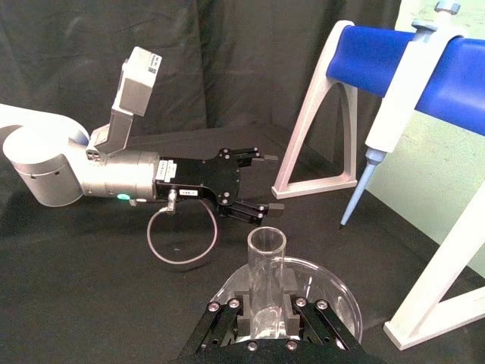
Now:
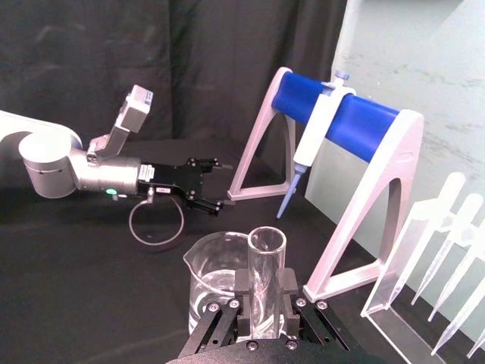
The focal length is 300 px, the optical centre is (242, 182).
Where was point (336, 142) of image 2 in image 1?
[433, 114]
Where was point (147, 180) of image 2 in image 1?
[167, 181]
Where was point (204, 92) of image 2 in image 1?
[240, 72]
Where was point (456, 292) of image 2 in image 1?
out of view
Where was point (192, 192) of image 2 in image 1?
[226, 194]
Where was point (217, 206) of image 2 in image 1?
[260, 212]
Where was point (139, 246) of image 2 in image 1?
[163, 265]
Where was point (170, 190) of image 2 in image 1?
[197, 193]
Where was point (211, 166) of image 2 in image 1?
[251, 158]
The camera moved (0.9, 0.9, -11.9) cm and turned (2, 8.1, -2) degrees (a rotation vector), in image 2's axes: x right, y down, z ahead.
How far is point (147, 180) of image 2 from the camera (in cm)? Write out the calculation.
Same point in image 1: (167, 181)
Lens distortion: small
With the camera's turn undone = (167, 181) rotated by (-2, -8.1, 2) degrees = (120, 188)
Parallax in x = 120 - 147 = -27 px
Pixels from centre = 120 - 242 = -122 px
Depth = (focal length · move right - pixels from centre · move ahead) / parallax = (300 · 0.9 - (-122) · (-11.9)) / (-27) = (270 - 1451.8) / (-27) = -1181.8 / (-27) = 43.8 cm
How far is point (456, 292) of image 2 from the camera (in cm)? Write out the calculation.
Same point in image 1: out of view, so can't triangulate
Depth by eye ≈ 68.9 cm
